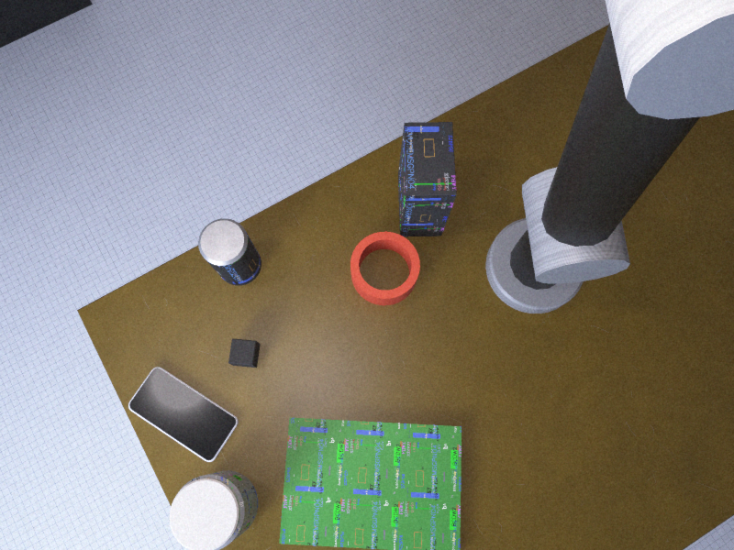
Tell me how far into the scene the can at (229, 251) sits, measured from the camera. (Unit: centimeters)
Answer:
82.6 centimetres
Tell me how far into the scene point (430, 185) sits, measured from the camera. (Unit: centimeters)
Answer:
79.8 centimetres
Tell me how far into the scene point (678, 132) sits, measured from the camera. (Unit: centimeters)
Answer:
43.5 centimetres
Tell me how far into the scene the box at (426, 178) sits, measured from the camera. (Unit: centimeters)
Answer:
80.1 centimetres
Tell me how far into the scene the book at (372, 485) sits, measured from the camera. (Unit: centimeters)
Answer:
85.6 centimetres
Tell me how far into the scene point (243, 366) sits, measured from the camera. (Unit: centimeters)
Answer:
90.2 centimetres
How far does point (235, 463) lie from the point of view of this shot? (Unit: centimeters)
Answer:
87.5 centimetres
